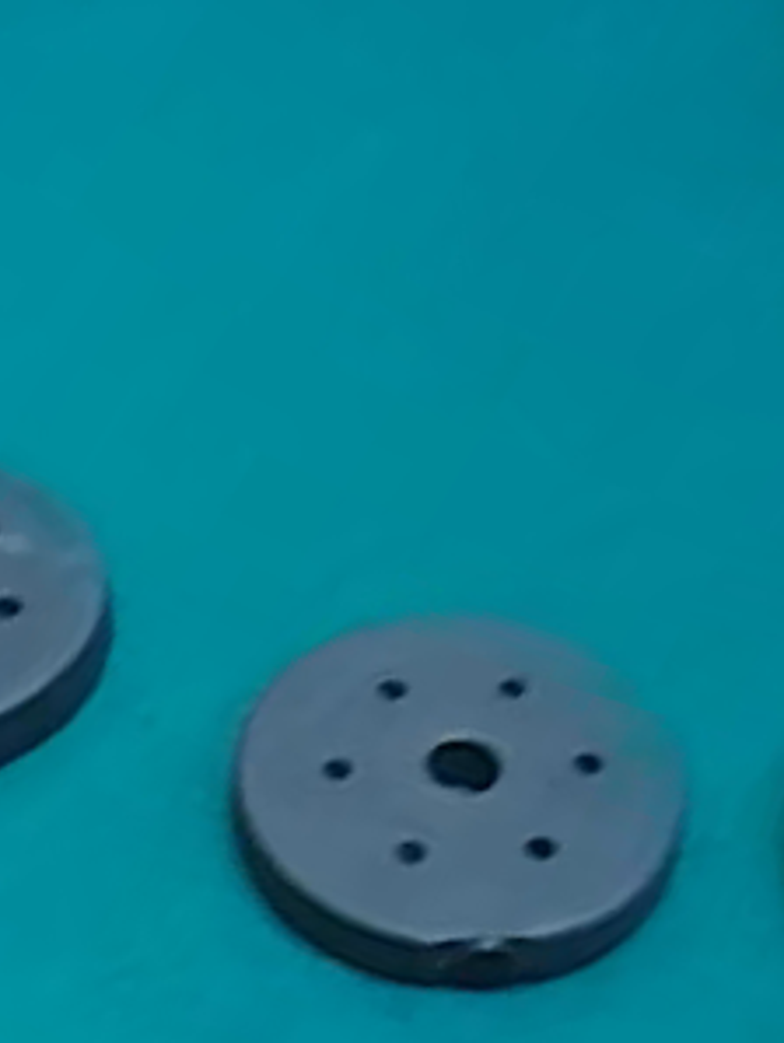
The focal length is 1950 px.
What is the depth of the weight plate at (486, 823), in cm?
77.7
